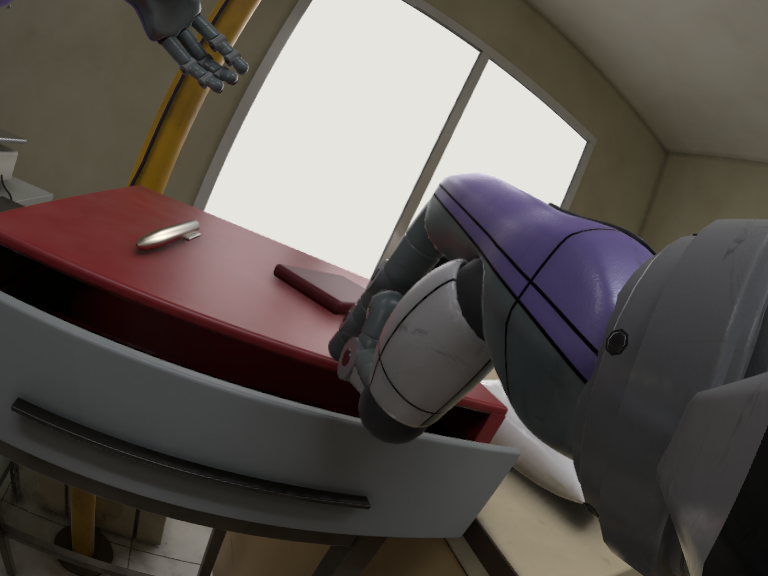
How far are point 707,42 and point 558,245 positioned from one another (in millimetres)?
2191

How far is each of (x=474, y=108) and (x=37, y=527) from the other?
7.974 feet

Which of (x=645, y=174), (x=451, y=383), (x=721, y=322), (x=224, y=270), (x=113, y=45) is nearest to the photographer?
(x=721, y=322)

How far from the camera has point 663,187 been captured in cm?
233.9

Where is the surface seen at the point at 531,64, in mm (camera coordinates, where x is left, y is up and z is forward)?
(-806, 1221, 1833)

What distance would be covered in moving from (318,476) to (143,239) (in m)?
0.171

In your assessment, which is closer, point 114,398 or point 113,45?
point 114,398

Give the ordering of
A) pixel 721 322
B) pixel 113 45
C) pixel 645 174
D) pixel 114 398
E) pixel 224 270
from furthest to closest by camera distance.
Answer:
pixel 645 174 > pixel 113 45 > pixel 224 270 > pixel 114 398 > pixel 721 322

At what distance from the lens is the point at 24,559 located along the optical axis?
575mm

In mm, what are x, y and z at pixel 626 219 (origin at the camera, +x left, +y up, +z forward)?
(-1679, 474, 2374)

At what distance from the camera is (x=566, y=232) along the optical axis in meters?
0.071

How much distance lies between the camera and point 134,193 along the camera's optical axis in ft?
1.230

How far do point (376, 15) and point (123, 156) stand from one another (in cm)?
127.8

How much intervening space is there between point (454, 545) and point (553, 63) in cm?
236.9

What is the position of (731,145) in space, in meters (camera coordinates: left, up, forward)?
(-2.223, 0.912, 1.737)

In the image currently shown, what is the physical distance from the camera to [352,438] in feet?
0.579

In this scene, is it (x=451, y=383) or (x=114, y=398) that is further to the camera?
(x=114, y=398)

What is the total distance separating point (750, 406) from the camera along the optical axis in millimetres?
14

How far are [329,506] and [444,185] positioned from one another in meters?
0.166

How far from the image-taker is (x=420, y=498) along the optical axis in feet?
0.672

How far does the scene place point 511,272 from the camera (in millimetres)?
75

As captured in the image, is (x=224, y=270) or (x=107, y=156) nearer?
(x=224, y=270)

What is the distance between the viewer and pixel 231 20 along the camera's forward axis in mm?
538
